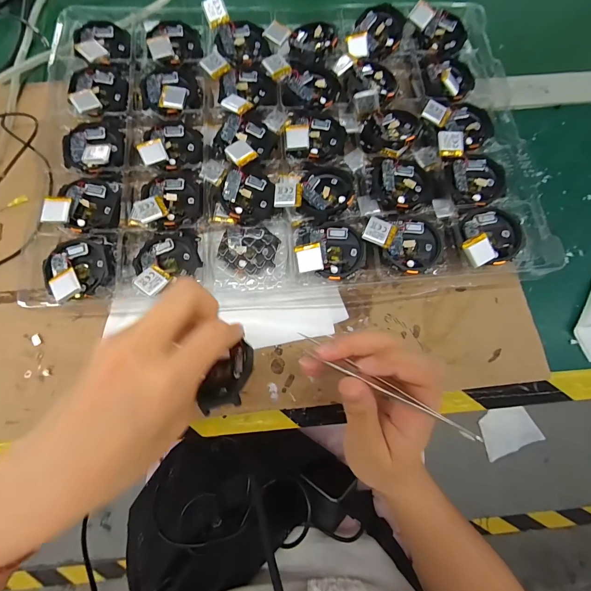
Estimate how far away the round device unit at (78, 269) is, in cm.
25.7
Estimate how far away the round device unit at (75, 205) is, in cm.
27.7
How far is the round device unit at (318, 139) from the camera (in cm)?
29.7
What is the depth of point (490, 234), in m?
0.25
